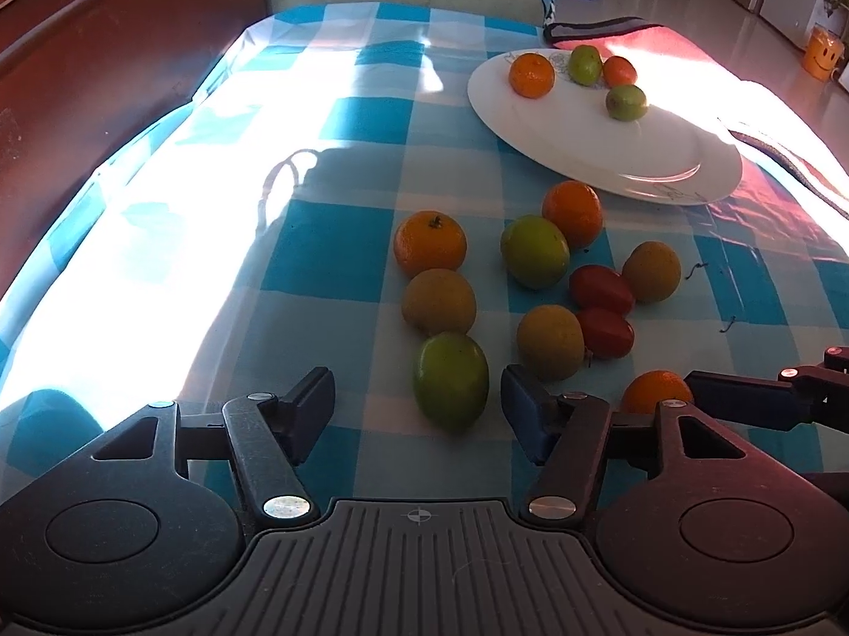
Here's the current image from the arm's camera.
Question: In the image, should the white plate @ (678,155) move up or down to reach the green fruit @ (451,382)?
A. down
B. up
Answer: A.

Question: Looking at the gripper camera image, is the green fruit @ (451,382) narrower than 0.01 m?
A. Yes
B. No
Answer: B.

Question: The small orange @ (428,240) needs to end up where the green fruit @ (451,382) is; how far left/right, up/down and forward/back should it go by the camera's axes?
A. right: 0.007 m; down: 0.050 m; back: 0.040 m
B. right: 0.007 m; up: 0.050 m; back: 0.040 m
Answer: A.

